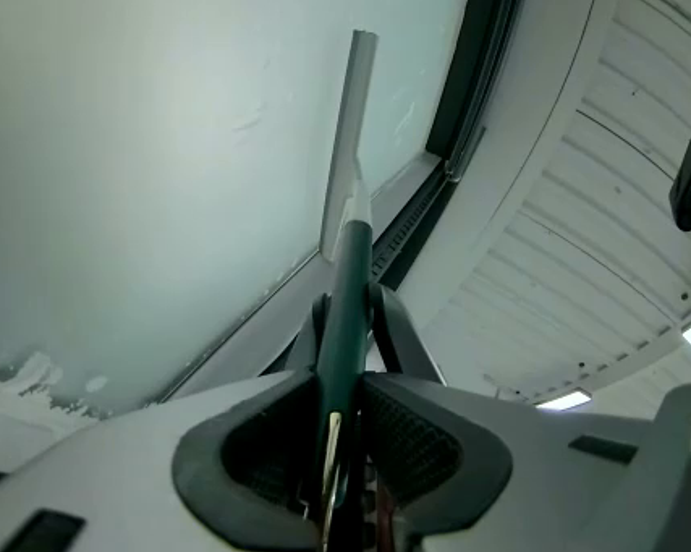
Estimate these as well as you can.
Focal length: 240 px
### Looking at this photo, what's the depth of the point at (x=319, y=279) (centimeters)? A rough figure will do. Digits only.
30

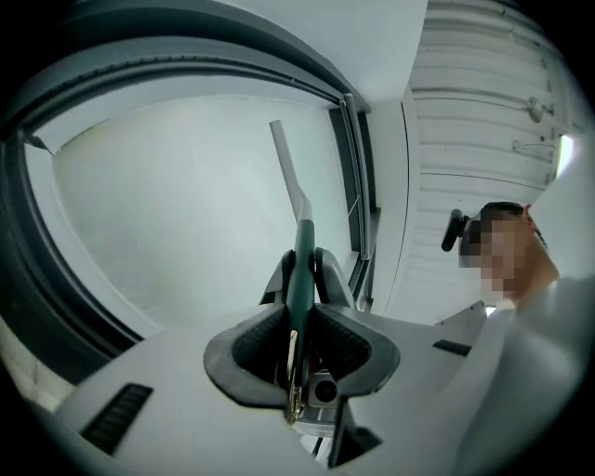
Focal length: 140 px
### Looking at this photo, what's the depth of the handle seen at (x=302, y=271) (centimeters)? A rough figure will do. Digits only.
11

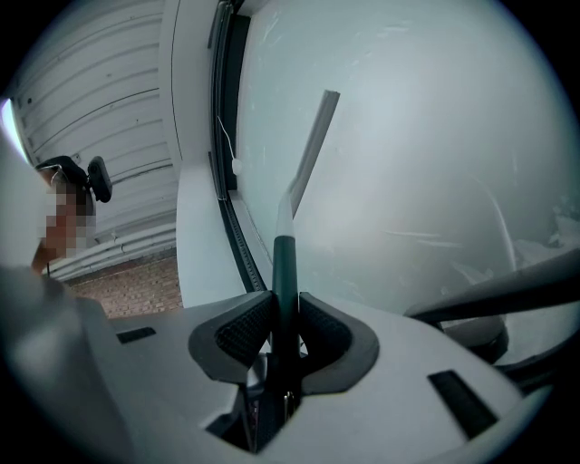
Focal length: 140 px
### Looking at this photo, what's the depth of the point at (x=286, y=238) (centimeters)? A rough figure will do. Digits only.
11

